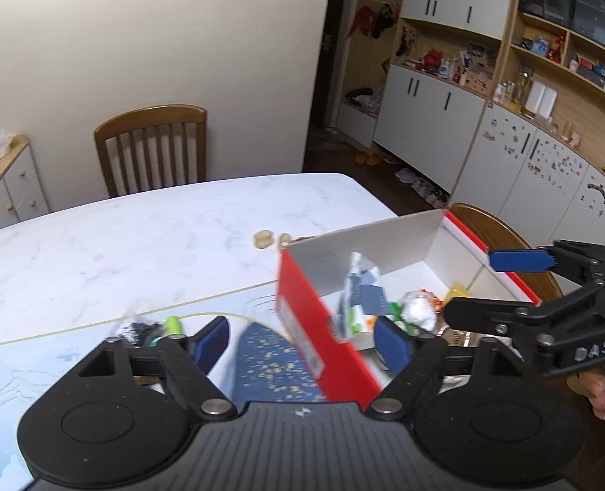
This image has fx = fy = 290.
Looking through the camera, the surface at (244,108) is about 1.147 metres away.
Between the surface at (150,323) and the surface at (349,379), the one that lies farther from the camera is the surface at (150,323).
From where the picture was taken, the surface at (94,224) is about 0.439 metres away.
